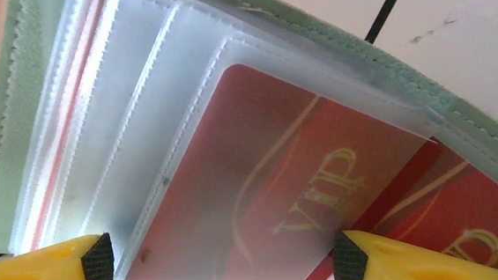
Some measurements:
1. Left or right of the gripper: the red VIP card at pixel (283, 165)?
The answer is right.
